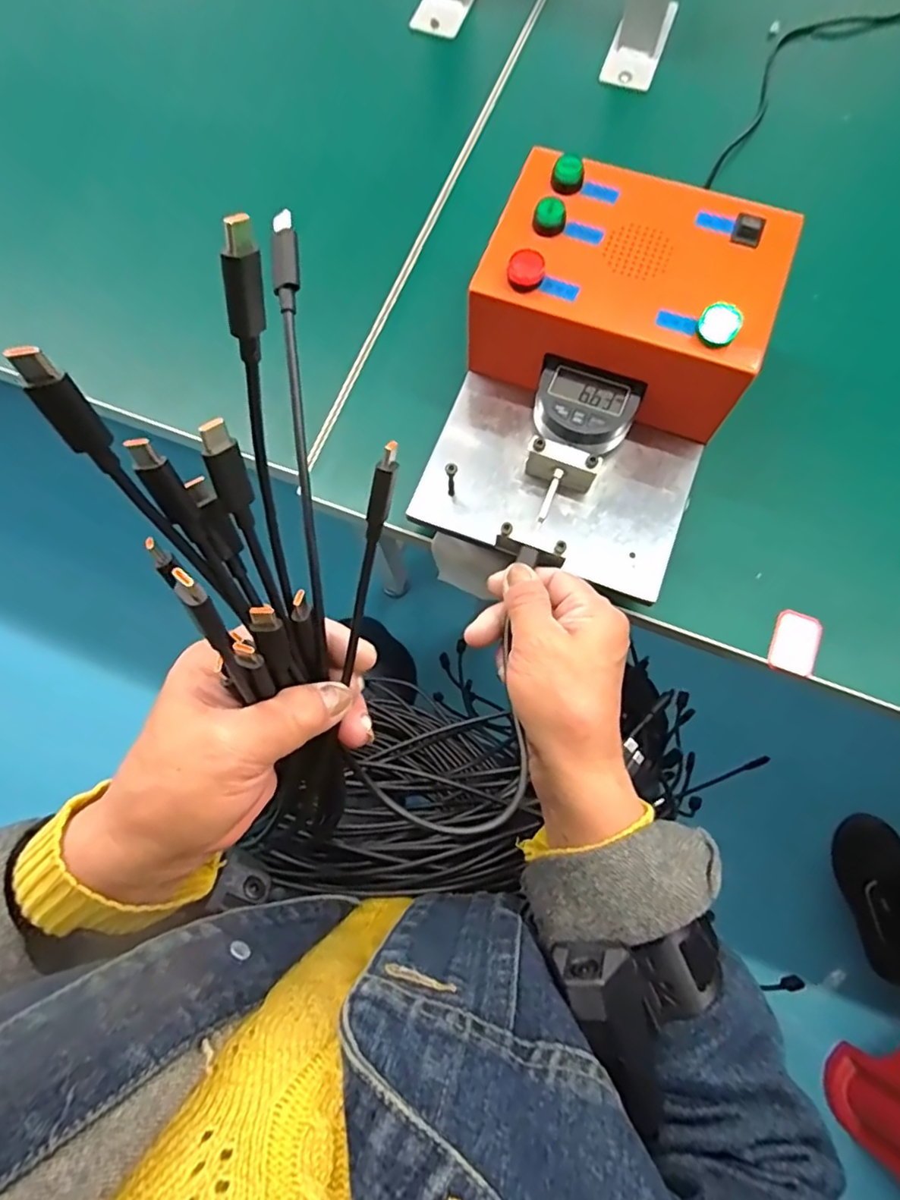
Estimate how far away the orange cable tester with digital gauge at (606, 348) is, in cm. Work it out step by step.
Edge pixels: (597, 161), (479, 593)
Real size ≈ 25.6 cm
Apparent size = √((597 - 479)² + (593 - 161)²) = 448 px
Focal length ≈ 600 px
Distance from the camera = focal length × real size / apparent size = 600 × 25.6 / 448 = 34.3 cm
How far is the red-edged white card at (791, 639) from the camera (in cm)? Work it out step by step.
Edge pixels: (803, 613), (786, 672)
Real size ≈ 3.5 cm
Apparent size = √((803 - 786)² + (672 - 613)²) = 61 px
Distance from the camera = focal length × real size / apparent size = 600 × 3.5 / 61 = 34.4 cm
